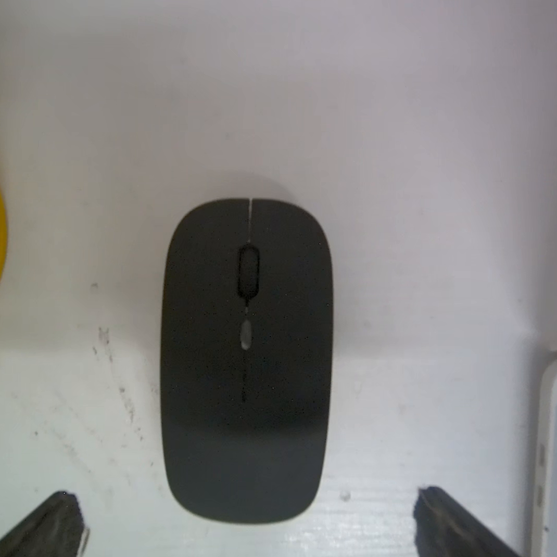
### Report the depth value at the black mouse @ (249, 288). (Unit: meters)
about 0.114 m

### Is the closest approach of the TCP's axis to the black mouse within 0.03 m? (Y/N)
N

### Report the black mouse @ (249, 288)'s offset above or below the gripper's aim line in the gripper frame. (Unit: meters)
up: 0.041 m

